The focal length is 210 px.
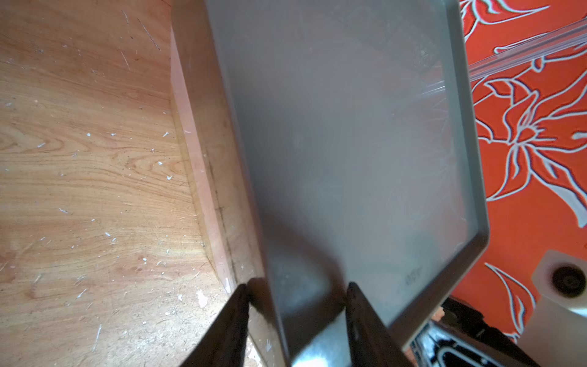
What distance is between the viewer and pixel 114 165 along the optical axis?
213mm

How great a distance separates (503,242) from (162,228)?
0.781 metres

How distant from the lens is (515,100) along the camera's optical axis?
549 millimetres

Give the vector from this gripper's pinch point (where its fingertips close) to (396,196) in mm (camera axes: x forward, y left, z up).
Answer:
(25, -58, 40)

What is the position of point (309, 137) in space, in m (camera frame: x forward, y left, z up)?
(0.091, -0.006, 0.017)

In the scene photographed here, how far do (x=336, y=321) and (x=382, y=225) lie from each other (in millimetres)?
51

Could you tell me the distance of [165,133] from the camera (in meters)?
0.238

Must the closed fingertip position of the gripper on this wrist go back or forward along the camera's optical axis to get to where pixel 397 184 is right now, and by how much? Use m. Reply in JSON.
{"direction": "forward", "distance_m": 0.026}

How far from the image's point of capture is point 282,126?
85 millimetres

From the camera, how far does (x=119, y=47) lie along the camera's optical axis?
218mm

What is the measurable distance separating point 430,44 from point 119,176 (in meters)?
0.303

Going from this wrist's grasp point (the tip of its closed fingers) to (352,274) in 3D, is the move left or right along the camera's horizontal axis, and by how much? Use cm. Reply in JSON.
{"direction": "right", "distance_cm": 2.8}

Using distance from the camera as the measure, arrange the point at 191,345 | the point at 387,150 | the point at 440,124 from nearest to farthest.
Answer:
the point at 387,150 < the point at 440,124 < the point at 191,345

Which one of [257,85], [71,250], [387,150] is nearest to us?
[257,85]

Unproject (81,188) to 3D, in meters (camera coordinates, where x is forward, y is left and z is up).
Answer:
(0.200, 0.209, -0.010)

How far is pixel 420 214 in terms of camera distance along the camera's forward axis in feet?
0.433

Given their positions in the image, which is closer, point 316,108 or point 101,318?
point 316,108

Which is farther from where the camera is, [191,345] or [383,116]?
[191,345]

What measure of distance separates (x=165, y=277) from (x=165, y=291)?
1.5cm

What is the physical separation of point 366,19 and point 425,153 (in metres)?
0.085

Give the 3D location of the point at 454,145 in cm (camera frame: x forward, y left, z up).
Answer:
(15.8, -12.2, 2.4)

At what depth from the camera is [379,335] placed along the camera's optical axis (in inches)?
2.58

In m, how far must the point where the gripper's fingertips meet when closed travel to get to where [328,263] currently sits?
0.020

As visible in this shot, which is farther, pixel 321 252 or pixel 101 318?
pixel 101 318

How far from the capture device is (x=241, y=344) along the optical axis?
0.082m

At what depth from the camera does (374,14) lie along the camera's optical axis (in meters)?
0.115

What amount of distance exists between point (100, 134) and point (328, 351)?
268mm
